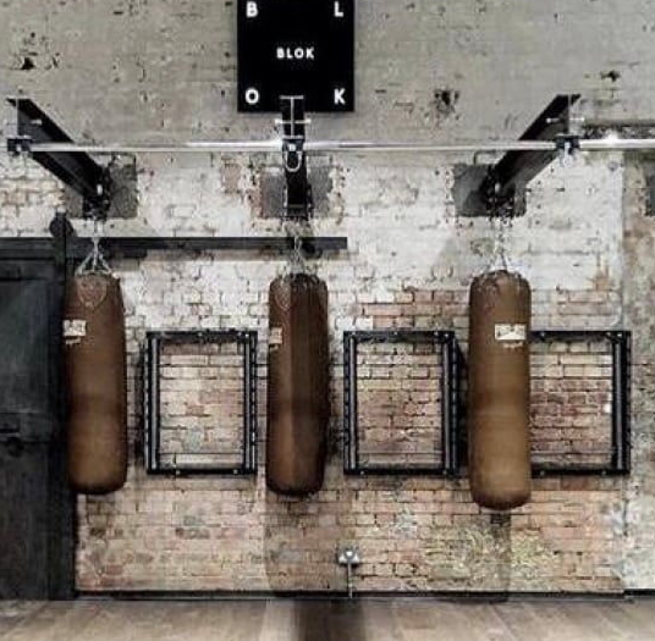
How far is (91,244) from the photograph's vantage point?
5562mm

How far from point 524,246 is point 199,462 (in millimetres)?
2172

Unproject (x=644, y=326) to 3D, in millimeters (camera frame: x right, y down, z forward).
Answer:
(1752, 34, 5648)

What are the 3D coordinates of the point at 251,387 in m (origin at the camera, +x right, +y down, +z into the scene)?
(-0.42, 0.37, 5.54)

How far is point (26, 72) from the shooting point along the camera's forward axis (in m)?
5.62

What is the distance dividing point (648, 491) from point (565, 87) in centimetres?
229

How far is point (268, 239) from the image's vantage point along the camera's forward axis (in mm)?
5599

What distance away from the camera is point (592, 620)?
5.19m

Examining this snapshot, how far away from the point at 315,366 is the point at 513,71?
203 cm

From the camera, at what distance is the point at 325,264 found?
5.65 metres

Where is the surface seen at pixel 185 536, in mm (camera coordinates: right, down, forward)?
(-790, 1199, 5571)

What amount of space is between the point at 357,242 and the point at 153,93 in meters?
1.42

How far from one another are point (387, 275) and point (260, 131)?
1.09 m

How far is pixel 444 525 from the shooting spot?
561cm

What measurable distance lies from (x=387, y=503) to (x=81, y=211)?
236 centimetres

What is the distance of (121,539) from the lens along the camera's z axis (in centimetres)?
556

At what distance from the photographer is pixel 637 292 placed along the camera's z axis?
18.6ft

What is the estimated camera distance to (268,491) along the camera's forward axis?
557 cm
